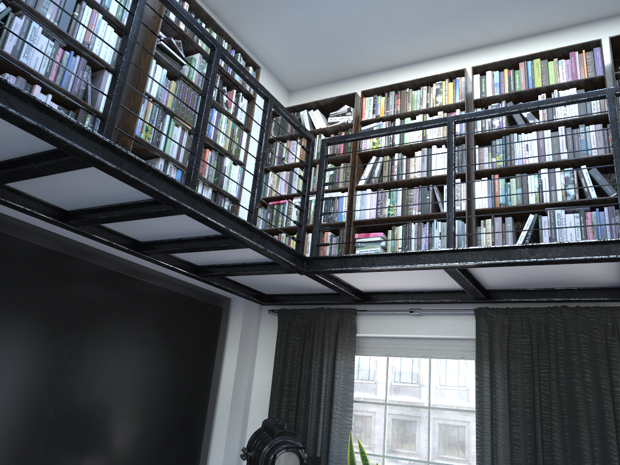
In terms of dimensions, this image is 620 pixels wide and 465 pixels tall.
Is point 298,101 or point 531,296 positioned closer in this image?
point 531,296

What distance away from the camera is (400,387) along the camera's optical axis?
3847 millimetres

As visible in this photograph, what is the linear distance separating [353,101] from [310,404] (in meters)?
2.47

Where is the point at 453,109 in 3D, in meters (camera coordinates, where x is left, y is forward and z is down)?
(-1.08, 4.04, -0.76)

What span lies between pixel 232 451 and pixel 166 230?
1.94 m

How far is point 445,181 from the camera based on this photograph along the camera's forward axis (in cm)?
388

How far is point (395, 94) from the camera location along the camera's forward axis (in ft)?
14.1

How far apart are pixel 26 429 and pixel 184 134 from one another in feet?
6.13

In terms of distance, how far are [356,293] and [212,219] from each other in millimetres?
1717

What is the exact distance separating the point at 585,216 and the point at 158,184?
100 inches

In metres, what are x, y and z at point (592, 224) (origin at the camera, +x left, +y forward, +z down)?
(-1.70, 3.23, 0.08)

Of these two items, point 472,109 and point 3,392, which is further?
point 472,109

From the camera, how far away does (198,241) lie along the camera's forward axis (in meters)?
3.10

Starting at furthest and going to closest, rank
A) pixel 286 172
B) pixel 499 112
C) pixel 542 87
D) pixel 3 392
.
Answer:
pixel 286 172, pixel 542 87, pixel 499 112, pixel 3 392

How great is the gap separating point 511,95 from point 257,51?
85.5 inches

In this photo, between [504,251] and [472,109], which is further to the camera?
[472,109]

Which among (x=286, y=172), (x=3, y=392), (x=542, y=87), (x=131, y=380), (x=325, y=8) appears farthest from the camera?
(x=286, y=172)

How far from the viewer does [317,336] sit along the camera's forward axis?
4049 millimetres

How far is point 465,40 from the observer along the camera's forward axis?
430cm

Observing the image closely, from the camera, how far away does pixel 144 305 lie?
3520 millimetres

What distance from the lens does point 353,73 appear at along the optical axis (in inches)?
191

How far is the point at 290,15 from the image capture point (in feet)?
13.9

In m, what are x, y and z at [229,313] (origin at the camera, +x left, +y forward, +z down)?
(0.65, 4.32, 0.82)
